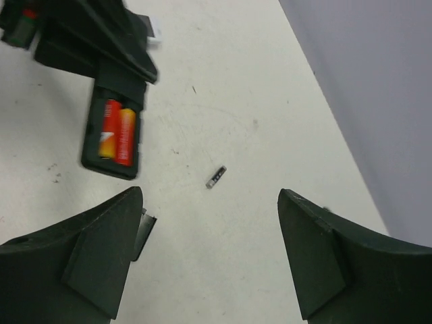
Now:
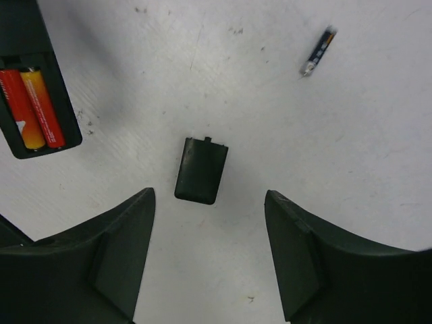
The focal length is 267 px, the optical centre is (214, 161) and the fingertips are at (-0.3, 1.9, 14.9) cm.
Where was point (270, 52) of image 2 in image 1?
[191, 169]
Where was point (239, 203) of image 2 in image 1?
[153, 267]
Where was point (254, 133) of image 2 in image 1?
[174, 215]
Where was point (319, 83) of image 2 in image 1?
[215, 194]
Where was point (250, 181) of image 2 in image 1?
[165, 250]
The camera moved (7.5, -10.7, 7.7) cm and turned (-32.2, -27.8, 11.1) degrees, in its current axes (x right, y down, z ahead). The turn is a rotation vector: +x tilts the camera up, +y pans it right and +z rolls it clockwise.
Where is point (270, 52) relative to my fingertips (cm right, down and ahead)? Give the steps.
Same point in image 1: (191, 169)
Lens distortion: small
Corrected for the turn = (191, 169) rotated by (32.2, 27.8, -11.1) degrees = (322, -15)
Disparity in y = -15 − 52 = -67 px
Pixels from centre = -15 − 161 = -176 px
Depth = (focal length × move down − pixels from centre × move ahead) ÷ disparity = (267 × (-10.7) − (-176) × 7.7) ÷ (-67) = (-2856.9 − (-1355.2)) ÷ (-67) = -1501.7 ÷ (-67) = 22.4 cm
Right of the camera = (x − centre x) × depth ÷ focal length = (270 − 214) × 22.4 ÷ 267 = 4.7 cm
Down from the camera = (y − centre y) × depth ÷ focal length = (52 − 161) × 22.4 ÷ 267 = -9.1 cm
Offset = (right, down, depth) − fingertips = (4.7, -9.1, 22.4) − (-0.3, 1.9, 14.9) = (5.0, -11.0, 7.5) cm
If I closed now, would that point be between the fingertips? no
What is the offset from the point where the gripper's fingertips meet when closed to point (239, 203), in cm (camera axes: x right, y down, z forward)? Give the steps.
Same point in image 1: (153, 267)
Lens distortion: small
Corrected for the turn = (153, 267) rotated by (32.2, 27.8, -11.1) degrees = (294, 106)
Disparity in y = 106 − 203 = -97 px
Pixels from centre = 106 − 161 = -55 px
Depth = (focal length × move down − pixels from centre × move ahead) ÷ disparity = (267 × (-10.7) − (-55) × 7.7) ÷ (-97) = (-2856.9 − (-423.5)) ÷ (-97) = -2433.4 ÷ (-97) = 25.1 cm
Right of the camera = (x − centre x) × depth ÷ focal length = (239 − 214) × 25.1 ÷ 267 = 2.4 cm
Down from the camera = (y − centre y) × depth ÷ focal length = (203 − 161) × 25.1 ÷ 267 = 3.9 cm
Offset = (right, down, depth) − fingertips = (2.4, 3.9, 25.1) − (-0.3, 1.9, 14.9) = (2.7, 2.0, 10.2) cm
If I closed now, would that point be between the fingertips? no
